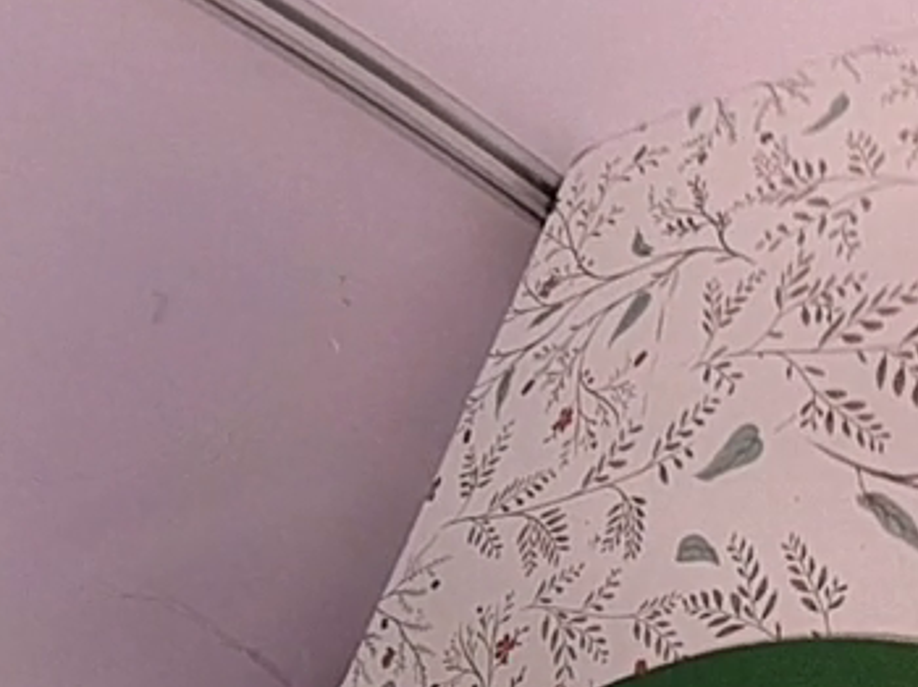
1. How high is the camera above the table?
It's 22.8 cm up.
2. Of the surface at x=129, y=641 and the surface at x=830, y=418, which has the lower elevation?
The surface at x=830, y=418 is lower.
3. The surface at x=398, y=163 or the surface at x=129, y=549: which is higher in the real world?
The surface at x=129, y=549 is higher.
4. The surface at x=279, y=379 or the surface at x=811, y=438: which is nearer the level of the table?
The surface at x=811, y=438 is lower.
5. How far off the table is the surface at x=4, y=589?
Its height is 18.5 cm.
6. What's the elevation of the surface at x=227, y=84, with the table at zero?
Its height is 20.4 cm.
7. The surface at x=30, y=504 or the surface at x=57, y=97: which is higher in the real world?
The surface at x=57, y=97 is higher.
